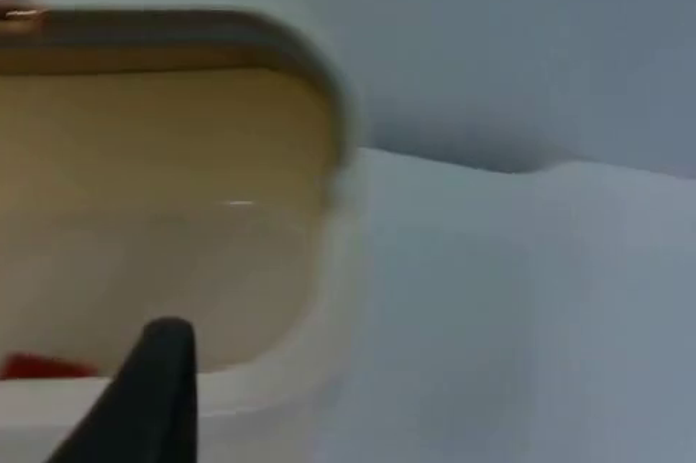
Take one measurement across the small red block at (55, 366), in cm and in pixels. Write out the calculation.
Physical span: about 5.5 cm
Edges: (2, 366), (91, 366)
Span in pixels = 91 - 2 = 89 px
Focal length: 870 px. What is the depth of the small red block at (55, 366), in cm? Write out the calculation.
Depth = focal length * physical span / span in pixels = 870 * 5.5 / 89 = 53.8 cm
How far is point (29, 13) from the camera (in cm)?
42.3
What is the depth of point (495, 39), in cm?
59.9
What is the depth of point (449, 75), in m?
0.633
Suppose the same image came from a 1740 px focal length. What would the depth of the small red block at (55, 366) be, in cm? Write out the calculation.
Depth = focal length * physical span / span in pixels = 1740 * 5.5 / 89 = 107.5 cm
